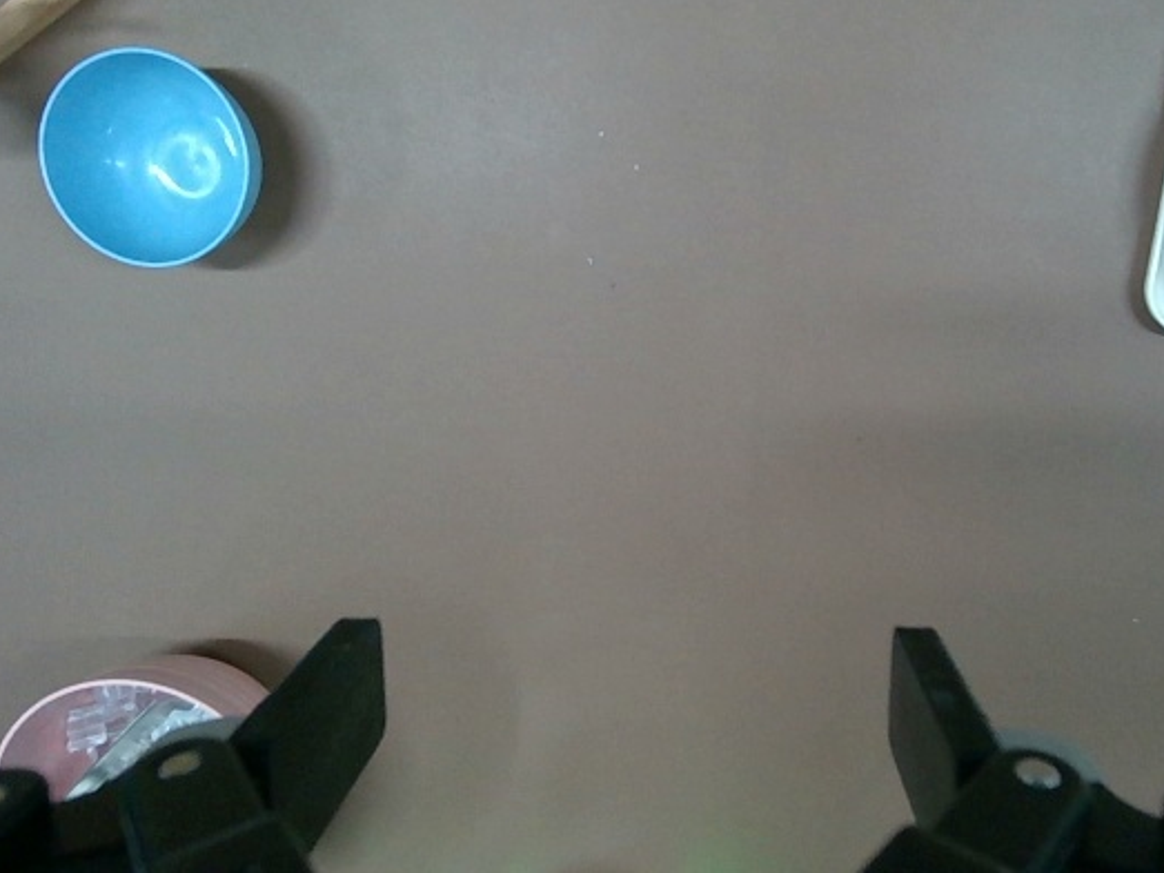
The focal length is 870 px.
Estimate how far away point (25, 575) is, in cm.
64.7
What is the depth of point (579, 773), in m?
0.663
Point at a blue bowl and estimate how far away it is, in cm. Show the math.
Location: (150, 159)
Opposite edges: (74, 229), (217, 86)
Size in the image = sqrt((217 - 74)^2 + (229 - 86)^2) = 202 px
Actual size: about 13.2 cm
Depth = focal length * actual size / size in the image = 870 * 13.2 / 202 = 56.9 cm
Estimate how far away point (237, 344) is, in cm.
61.4
